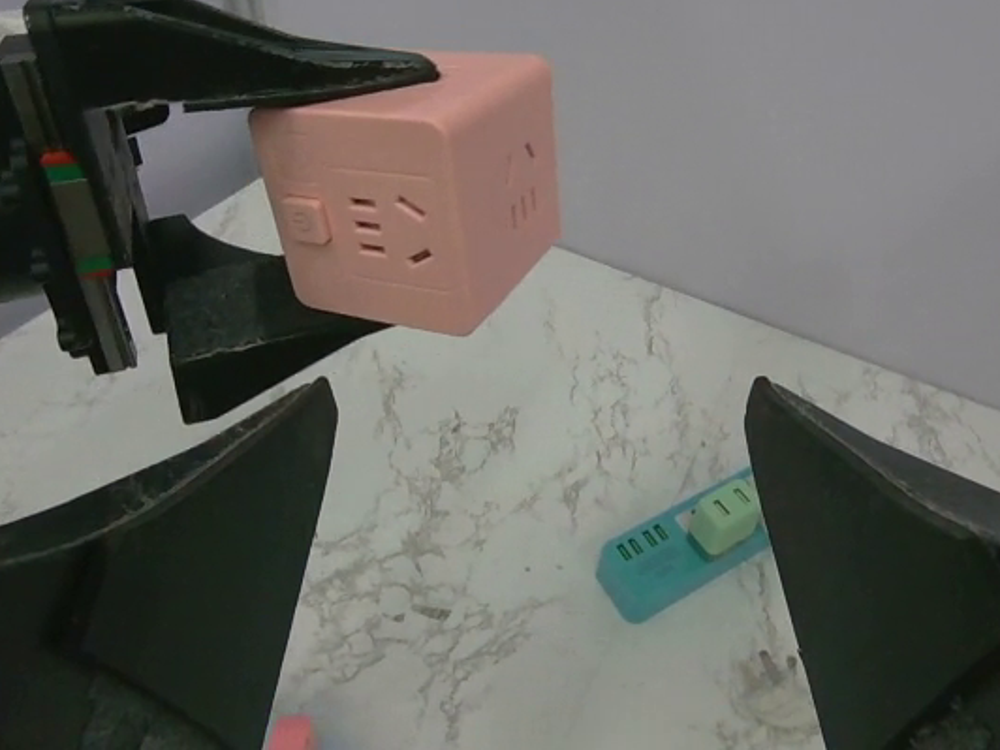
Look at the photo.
If this photo were flipped horizontally, would the pale green adapter located at column 722, row 517 appear on the left or right side of the gripper?
Left
In an upside-down mirrored copy of this picture, flipped only top to bottom, which half holds the pale green adapter located at column 722, row 517: right or left?
Right
Trimming one side off the image so that the teal power strip located at column 673, row 555 stays in, which side goes, the left or right?
Left
